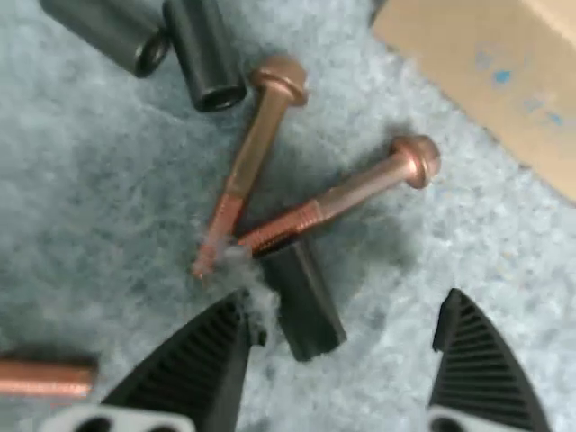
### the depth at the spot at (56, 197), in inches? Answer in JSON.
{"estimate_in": 4.8}

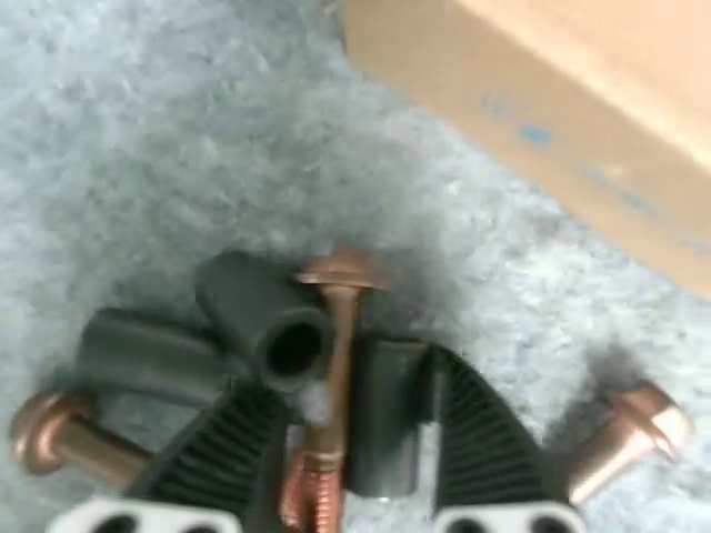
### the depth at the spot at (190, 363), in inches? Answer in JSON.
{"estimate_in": 4.2}

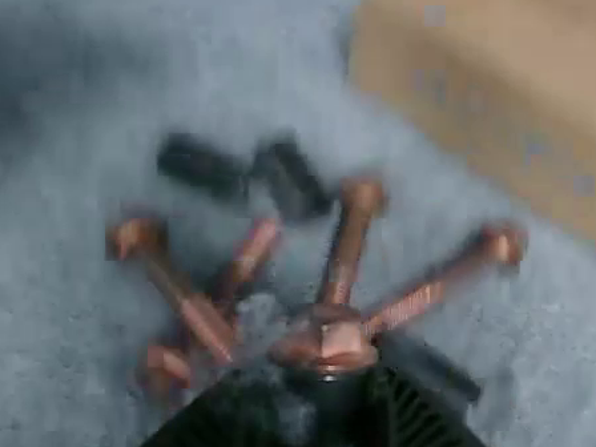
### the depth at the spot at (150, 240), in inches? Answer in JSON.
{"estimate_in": 8.1}

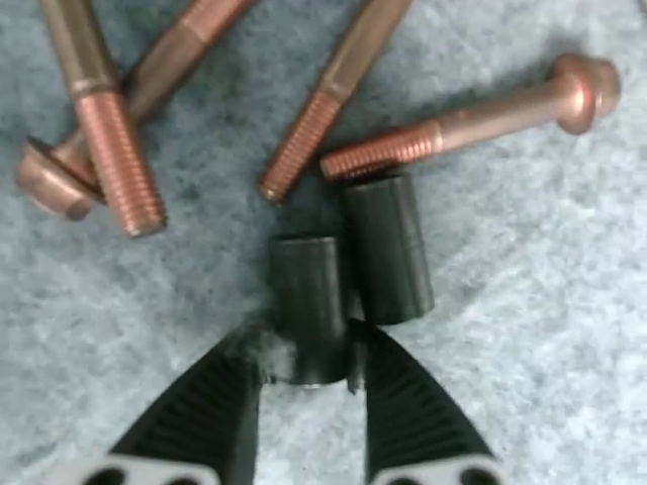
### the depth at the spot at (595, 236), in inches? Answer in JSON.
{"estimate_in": 5.0}

